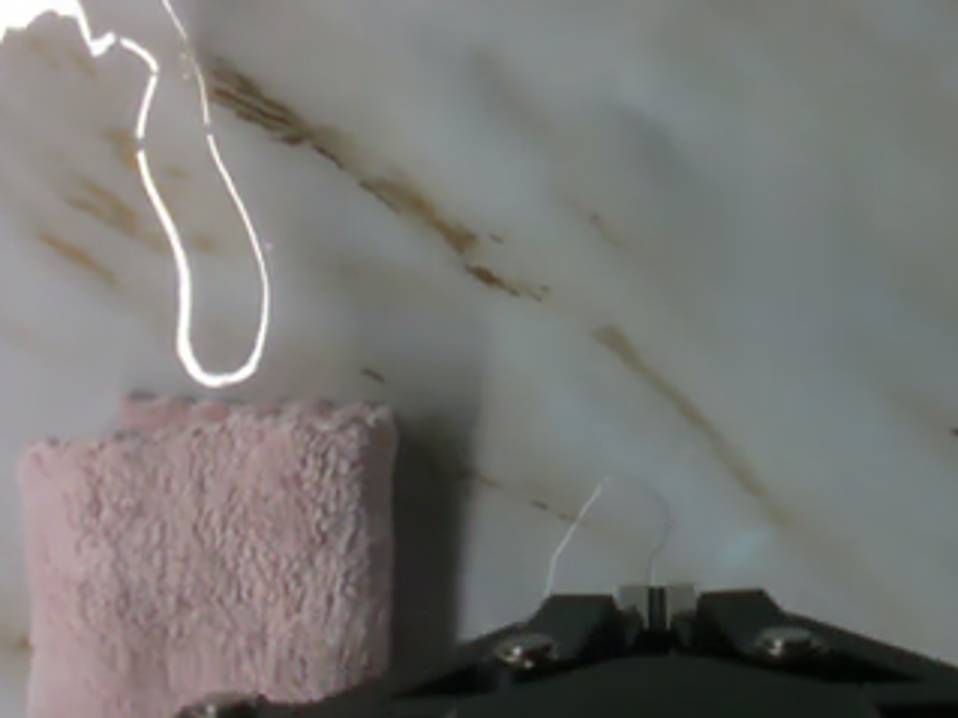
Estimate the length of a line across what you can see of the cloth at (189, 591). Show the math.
Physical size: about 9.7 cm
Endpoints: (31, 591), (391, 591)
Apparent size = 391 - 31 = 360 px
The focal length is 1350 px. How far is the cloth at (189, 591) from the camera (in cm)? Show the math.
Depth = focal length * physical size / apparent size = 1350 * 9.7 / 360 = 36.4 cm
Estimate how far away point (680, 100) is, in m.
0.43
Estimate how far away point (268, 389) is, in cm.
42.1
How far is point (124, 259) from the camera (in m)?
0.42
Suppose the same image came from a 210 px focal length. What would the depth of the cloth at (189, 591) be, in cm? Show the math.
Depth = focal length * physical size / apparent size = 210 * 9.7 / 360 = 5.7 cm
